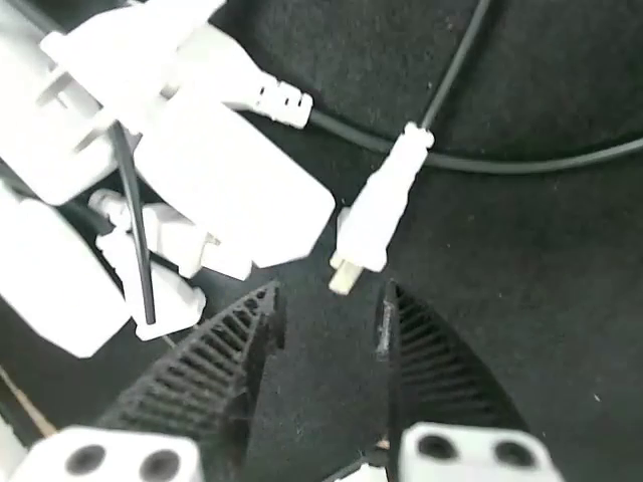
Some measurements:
Input: The spot at pixel 112,420 — depth? In centimetres, please.
Output: 8.2
Input: Camera-to-spot at pixel 404,453 range? In centimetres, please.
Output: 7.5
Input: How much distance separates the camera from the spot at pixel 347,207? In centimetres, please.
Output: 14.3
Input: So how far away from us is the spot at pixel 544,106 in this picture? In centimetres, please.
Output: 12.8
Input: How far into the scene is the spot at pixel 120,199, counting from the camera? In centimetres, please.
Output: 14.1
